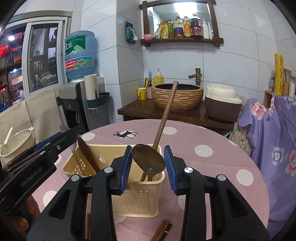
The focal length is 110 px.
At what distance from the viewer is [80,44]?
57.3 centimetres

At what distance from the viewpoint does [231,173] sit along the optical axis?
0.798 feet

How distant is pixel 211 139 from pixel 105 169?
45.3 cm

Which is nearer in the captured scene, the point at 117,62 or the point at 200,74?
the point at 117,62

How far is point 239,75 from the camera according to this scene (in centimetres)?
72.4

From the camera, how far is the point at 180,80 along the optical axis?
3.242ft

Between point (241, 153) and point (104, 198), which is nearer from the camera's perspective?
point (104, 198)

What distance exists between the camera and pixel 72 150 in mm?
141

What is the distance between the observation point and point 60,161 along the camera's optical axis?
1.049 ft

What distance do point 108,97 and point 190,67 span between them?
746 mm

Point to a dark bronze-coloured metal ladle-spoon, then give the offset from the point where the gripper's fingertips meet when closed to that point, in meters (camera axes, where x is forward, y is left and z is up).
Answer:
[149, 160], offset (-0.021, 0.000, -0.004)

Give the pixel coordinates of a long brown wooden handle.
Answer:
(164,120)

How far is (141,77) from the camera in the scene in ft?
3.547

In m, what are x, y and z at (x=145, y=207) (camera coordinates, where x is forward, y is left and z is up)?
(0.150, 0.005, -0.146)

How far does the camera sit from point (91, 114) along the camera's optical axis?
778 mm

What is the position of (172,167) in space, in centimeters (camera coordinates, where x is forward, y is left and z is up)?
(8.6, -1.9, -3.9)

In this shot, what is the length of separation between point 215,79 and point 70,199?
3.643 feet

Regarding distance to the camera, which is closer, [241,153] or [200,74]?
[241,153]

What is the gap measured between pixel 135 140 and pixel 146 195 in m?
0.333
